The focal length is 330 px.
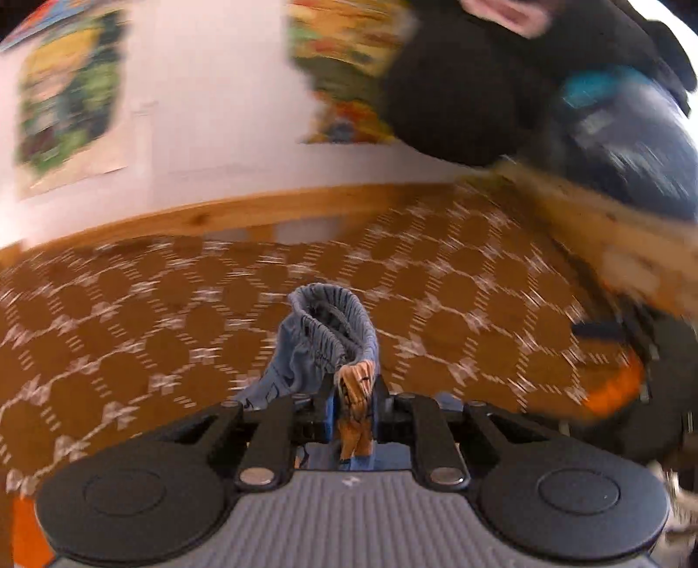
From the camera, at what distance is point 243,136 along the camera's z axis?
0.516 metres

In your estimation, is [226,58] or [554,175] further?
[554,175]

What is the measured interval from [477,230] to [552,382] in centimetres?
28.0

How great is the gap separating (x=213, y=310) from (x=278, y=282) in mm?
113

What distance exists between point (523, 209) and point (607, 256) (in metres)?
0.200

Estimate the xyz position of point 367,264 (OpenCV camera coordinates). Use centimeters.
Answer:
(2.3, -6.4, 52.2)

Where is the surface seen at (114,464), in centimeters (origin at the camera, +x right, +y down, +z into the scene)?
(-5.6, 3.8, 5.3)

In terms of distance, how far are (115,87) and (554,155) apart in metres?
0.809

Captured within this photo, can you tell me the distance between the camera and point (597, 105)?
0.341 metres

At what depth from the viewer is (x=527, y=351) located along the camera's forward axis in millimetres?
371

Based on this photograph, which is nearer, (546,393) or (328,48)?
(546,393)

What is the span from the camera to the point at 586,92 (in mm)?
348

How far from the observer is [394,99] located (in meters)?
0.420

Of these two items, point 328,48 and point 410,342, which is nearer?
point 410,342

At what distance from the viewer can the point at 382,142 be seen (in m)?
0.636

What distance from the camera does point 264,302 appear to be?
1.500ft

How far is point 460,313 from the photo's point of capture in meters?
0.410

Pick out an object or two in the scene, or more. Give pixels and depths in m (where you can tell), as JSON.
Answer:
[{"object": "pants", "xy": [325, 345]}, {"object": "dark-clothed person", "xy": [480, 87], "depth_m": 0.363}, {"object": "brown patterned bedspread", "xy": [131, 314], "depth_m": 0.357}]
